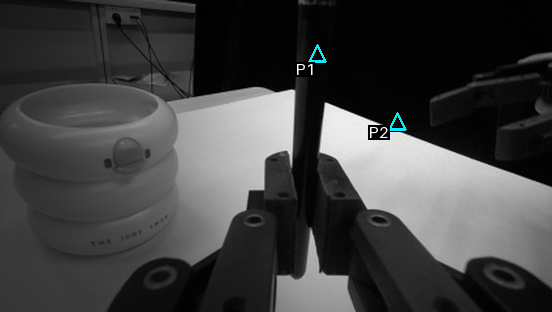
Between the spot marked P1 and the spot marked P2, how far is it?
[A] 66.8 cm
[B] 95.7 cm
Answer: B
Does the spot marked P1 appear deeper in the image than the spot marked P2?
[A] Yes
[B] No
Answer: B
